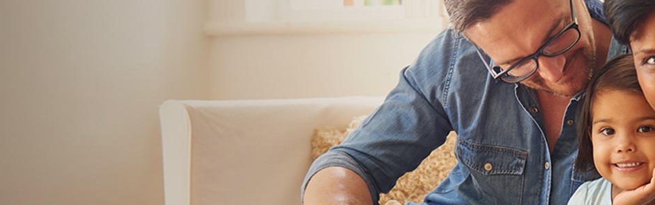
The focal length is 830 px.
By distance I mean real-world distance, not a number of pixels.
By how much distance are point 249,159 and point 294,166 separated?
0.11 meters

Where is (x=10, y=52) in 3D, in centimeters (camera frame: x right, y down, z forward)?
(-92, -15, 244)

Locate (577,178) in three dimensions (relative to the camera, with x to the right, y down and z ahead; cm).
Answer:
(39, 12, 130)

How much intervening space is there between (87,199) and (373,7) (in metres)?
1.17

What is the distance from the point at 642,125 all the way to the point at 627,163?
5cm

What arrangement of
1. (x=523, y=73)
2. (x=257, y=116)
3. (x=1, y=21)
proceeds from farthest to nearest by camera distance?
(x=1, y=21), (x=257, y=116), (x=523, y=73)

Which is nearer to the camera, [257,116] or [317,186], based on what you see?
[317,186]

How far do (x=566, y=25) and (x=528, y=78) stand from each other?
10cm

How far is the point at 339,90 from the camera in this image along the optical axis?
9.20 ft

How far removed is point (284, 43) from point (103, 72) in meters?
0.61

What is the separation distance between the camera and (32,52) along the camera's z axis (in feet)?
8.18

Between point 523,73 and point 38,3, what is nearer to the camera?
point 523,73

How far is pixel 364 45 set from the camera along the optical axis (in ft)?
8.95

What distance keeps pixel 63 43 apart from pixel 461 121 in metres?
1.55

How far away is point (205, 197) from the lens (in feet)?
5.36

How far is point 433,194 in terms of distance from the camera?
1563mm

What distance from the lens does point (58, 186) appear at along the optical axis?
8.49ft

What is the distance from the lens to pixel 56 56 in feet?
8.37

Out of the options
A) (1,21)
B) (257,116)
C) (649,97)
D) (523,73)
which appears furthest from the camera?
(1,21)

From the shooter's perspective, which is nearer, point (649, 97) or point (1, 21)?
point (649, 97)

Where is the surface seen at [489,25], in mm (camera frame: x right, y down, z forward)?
(239, -114, 1219)

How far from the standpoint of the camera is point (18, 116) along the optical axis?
248cm

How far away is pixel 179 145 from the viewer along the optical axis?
5.41ft
